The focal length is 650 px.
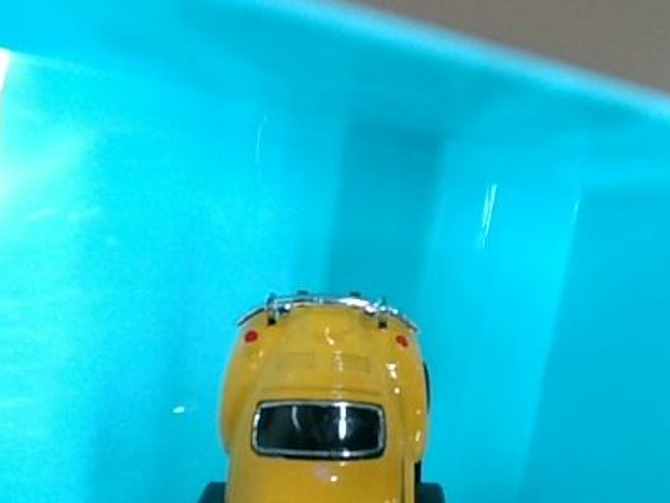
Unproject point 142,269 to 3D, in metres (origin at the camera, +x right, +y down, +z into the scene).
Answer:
(-0.065, 0.006, 0.222)

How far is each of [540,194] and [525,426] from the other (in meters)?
0.100

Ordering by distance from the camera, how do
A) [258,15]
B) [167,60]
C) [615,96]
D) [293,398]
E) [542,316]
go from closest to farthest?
1. [293,398]
2. [258,15]
3. [615,96]
4. [167,60]
5. [542,316]

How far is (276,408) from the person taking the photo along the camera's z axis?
12.8cm

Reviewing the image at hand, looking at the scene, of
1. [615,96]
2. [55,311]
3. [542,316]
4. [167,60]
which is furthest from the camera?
[542,316]

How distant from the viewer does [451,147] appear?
0.247 meters

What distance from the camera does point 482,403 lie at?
267 mm

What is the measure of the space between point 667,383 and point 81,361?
8.06 inches

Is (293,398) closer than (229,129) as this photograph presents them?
Yes

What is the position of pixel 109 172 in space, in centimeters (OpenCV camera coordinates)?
(-7.3, -2.5, 21.5)

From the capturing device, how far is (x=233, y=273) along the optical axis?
23.0cm

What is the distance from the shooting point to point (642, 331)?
23.4 centimetres

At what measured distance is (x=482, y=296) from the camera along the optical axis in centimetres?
26.0

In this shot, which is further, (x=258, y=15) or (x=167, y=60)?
(x=167, y=60)

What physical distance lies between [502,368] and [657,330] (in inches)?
2.53

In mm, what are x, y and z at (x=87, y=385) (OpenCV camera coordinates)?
(-85, 46, 224)

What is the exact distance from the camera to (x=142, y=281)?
22.3 cm

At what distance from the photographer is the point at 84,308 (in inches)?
8.66

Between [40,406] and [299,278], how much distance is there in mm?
98

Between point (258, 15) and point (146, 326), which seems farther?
point (146, 326)

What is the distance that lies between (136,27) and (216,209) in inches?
2.73

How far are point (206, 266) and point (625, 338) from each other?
0.158 metres

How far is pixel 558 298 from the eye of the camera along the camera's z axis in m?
0.271
